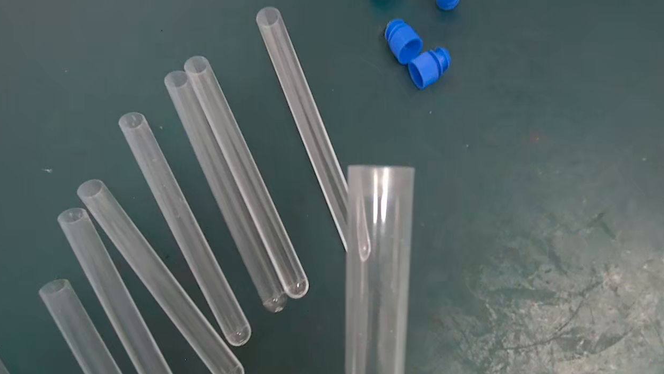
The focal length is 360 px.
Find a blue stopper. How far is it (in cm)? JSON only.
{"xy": [403, 39], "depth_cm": 19.5}
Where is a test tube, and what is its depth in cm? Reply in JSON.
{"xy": [254, 192], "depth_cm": 20.9}
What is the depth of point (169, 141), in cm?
22.3
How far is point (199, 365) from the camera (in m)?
0.204
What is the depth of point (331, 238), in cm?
20.0
